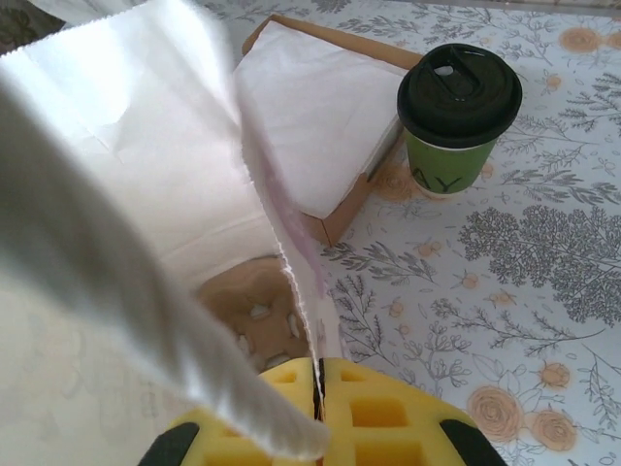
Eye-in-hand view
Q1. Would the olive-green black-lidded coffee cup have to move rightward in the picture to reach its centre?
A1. No.

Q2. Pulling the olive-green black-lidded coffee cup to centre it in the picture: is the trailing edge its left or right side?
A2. Right.

